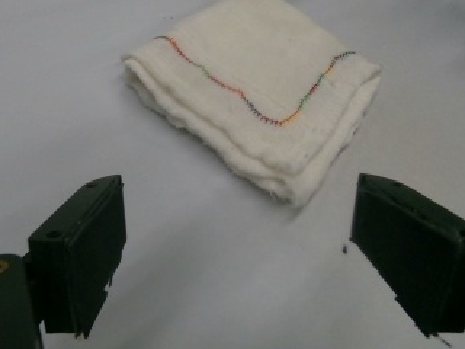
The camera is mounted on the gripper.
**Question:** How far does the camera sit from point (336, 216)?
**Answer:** That's 17.5 centimetres.

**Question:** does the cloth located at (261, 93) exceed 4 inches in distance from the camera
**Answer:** yes

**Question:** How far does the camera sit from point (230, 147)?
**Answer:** Looks like 17.0 centimetres.

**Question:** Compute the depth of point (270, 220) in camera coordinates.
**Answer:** Roughly 16.4 centimetres from the viewpoint.

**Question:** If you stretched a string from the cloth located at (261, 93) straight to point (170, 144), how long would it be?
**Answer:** Looks like 6.3 centimetres.

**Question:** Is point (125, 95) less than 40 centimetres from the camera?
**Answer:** yes

